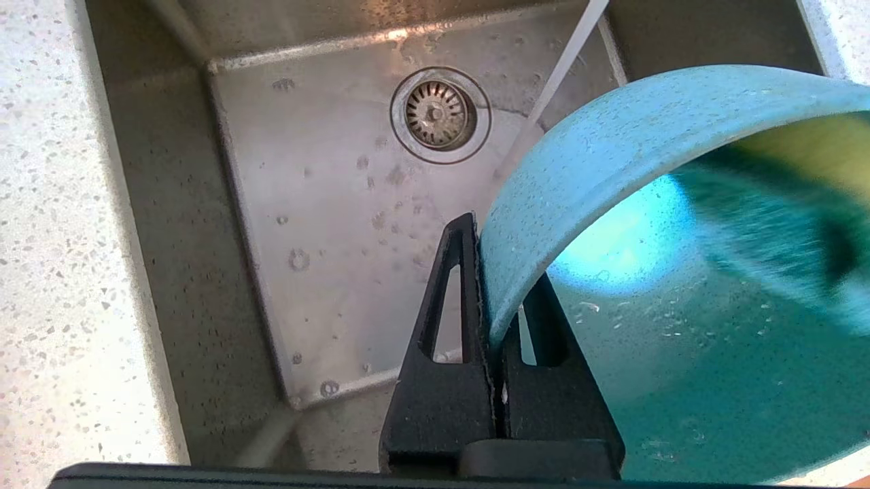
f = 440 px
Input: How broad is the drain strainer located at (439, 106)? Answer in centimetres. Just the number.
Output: 11.7
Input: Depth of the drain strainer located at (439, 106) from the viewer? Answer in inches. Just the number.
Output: 20.5
